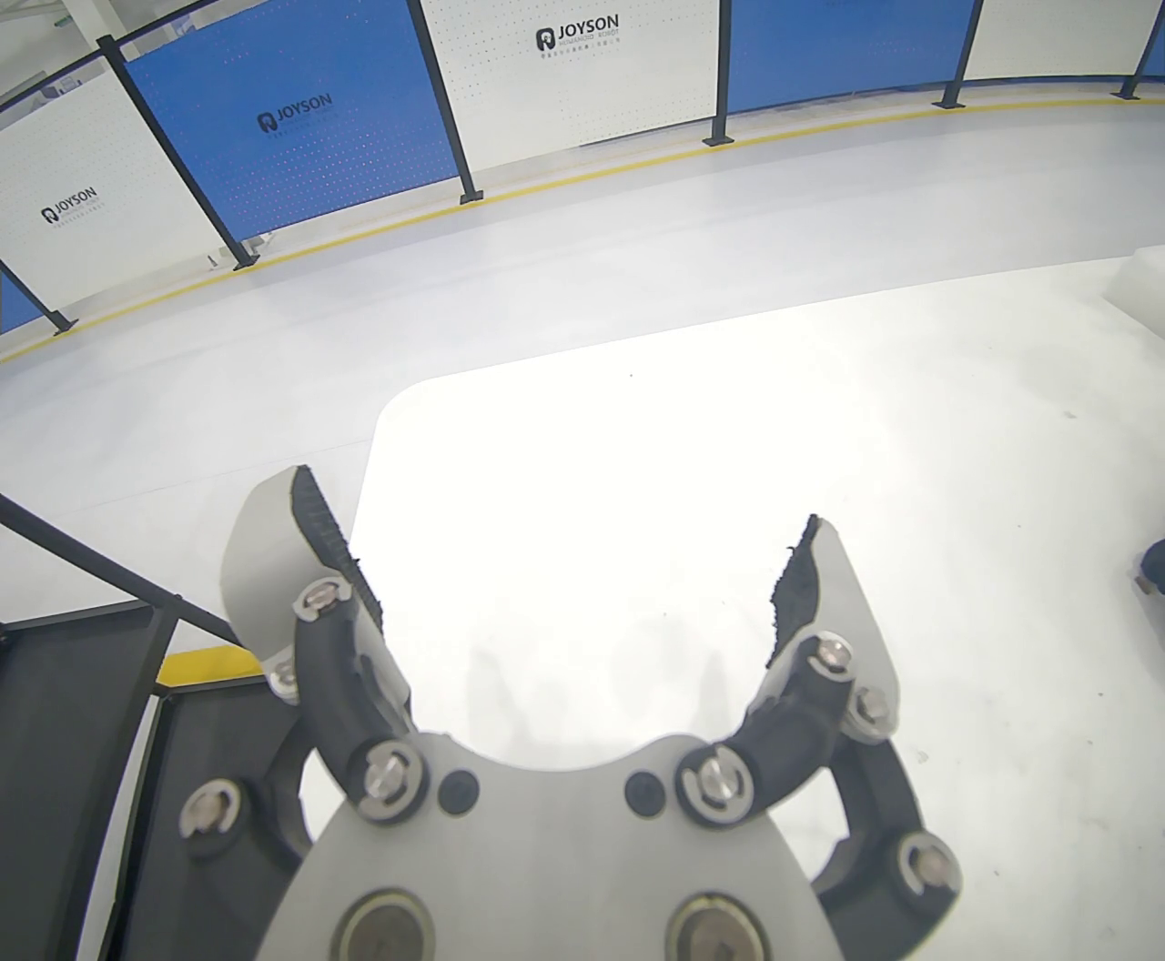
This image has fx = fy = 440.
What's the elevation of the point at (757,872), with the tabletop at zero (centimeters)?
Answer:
17.1
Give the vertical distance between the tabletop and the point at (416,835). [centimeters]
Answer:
17.7
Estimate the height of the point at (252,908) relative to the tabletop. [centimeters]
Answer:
17.5
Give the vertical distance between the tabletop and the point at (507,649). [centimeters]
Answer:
0.0
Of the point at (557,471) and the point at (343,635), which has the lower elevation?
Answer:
point at (557,471)
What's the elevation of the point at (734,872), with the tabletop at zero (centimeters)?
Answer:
17.2
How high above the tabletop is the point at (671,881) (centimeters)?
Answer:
17.3
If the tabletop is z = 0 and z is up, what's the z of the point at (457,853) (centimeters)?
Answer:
17.7
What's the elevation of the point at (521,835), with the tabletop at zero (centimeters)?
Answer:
17.5
